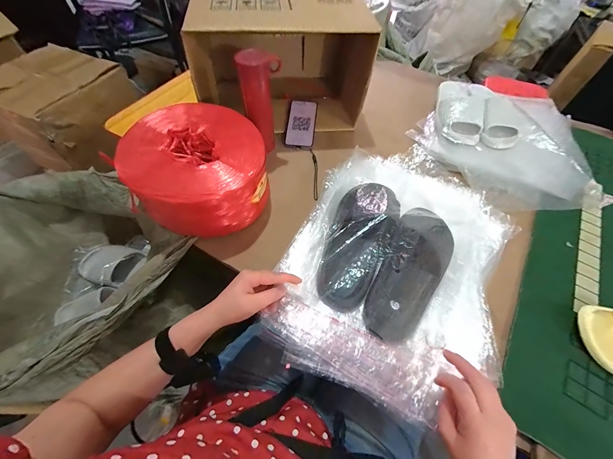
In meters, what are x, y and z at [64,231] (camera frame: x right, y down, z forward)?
(-0.686, 0.006, 0.746)

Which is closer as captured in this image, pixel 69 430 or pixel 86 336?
pixel 69 430

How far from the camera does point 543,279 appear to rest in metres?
0.542

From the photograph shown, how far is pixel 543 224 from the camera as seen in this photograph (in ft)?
2.036

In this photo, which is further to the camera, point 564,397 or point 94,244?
point 94,244

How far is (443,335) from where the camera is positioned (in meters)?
0.424

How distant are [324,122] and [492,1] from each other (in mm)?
2104

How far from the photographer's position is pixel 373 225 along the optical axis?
18.24 inches

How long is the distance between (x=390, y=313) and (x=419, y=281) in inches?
2.90

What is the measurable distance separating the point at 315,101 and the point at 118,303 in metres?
0.701

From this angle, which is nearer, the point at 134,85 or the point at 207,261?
the point at 207,261

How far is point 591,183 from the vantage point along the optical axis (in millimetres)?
638

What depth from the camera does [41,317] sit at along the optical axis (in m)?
0.652

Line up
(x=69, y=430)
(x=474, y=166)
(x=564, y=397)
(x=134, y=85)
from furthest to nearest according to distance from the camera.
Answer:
(x=134, y=85)
(x=474, y=166)
(x=564, y=397)
(x=69, y=430)

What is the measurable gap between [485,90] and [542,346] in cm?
77.6

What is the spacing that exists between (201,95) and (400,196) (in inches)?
21.25

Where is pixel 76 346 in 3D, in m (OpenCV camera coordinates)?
(-0.382, 0.194, 0.437)

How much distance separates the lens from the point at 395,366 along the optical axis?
40.5cm

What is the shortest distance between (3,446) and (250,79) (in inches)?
24.33

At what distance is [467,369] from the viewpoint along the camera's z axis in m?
0.347

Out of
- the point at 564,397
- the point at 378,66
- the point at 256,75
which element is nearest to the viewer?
the point at 564,397

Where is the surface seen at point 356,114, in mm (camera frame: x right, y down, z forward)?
(140, -321, 733)

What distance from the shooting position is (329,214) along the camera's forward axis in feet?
1.737
